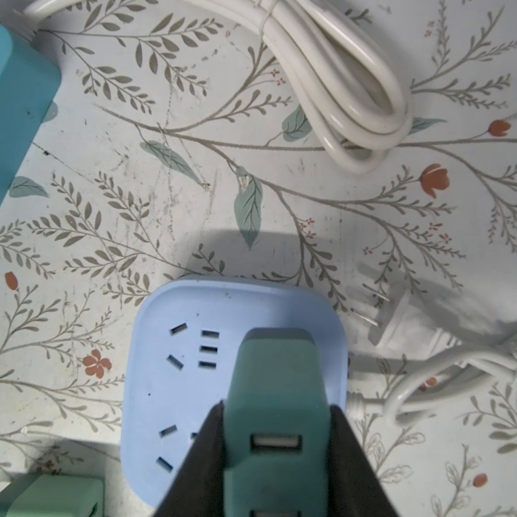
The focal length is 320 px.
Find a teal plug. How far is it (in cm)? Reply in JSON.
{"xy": [272, 373], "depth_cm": 8.7}
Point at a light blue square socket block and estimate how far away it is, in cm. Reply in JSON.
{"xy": [173, 373], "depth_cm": 14.1}
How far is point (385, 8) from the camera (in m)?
0.170
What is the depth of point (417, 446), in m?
0.165
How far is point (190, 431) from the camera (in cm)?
14.0
